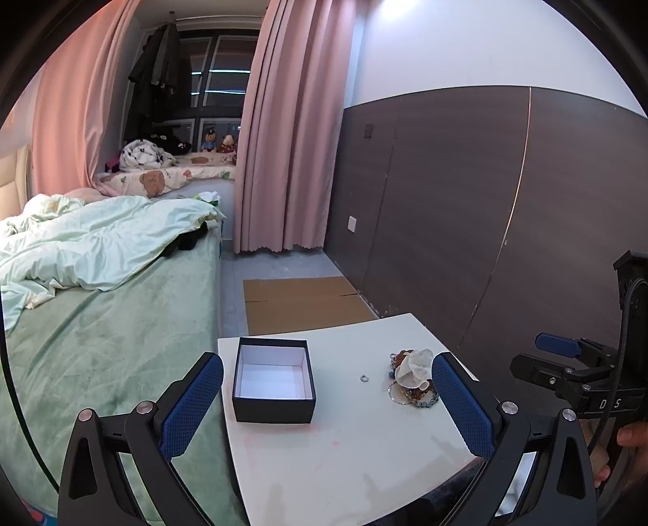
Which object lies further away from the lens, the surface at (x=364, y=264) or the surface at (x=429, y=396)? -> surface at (x=364, y=264)
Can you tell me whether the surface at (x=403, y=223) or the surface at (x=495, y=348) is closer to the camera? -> surface at (x=495, y=348)
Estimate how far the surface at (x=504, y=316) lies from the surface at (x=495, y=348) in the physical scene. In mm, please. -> 118
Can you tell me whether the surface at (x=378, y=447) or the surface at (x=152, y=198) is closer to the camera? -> surface at (x=378, y=447)
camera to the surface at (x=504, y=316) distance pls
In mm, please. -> 652
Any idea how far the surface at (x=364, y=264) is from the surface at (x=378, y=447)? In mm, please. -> 1256
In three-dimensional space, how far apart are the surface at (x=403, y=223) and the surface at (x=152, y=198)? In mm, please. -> 1650
